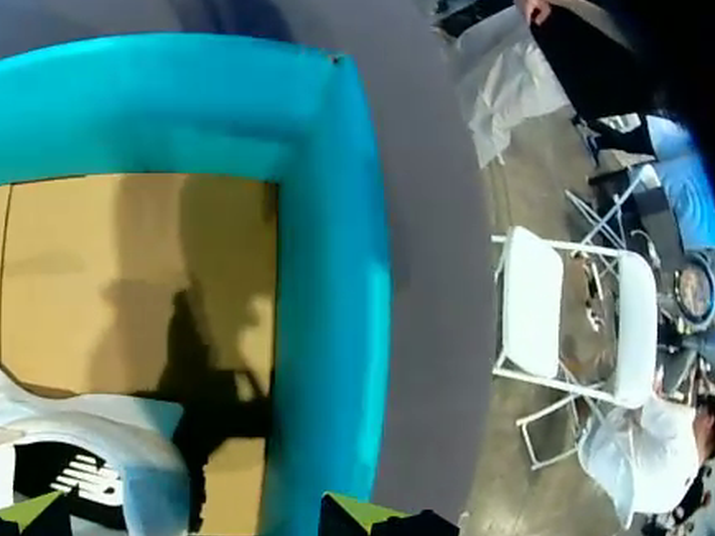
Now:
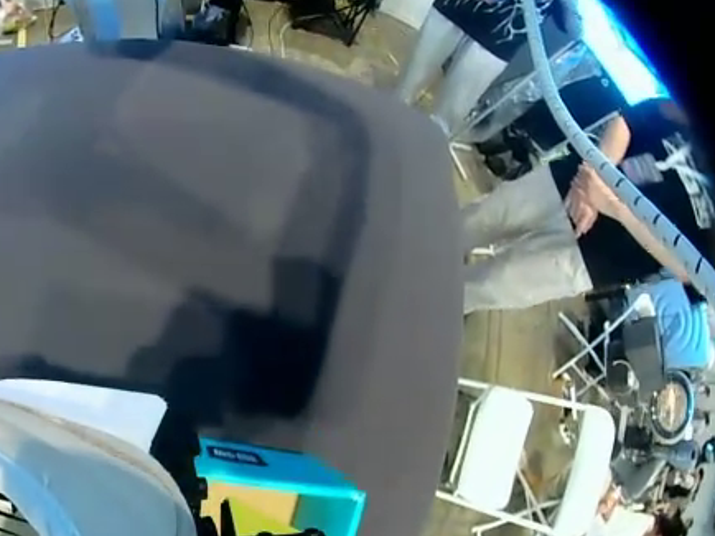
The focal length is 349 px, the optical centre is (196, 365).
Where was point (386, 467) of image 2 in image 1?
[408, 199]
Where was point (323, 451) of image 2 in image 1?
hidden
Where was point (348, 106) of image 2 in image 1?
out of view
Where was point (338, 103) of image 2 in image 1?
out of view
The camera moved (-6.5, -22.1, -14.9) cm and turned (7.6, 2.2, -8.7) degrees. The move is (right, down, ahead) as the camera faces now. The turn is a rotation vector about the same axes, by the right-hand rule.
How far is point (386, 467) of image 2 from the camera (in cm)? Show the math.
Match in image 1: (408, 199)
Lens distortion: too large to triangulate
Estimated depth ≈ 40.9 cm
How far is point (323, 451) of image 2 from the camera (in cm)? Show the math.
Match in image 1: hidden, so can't triangulate
Estimated depth ≈ 40.6 cm
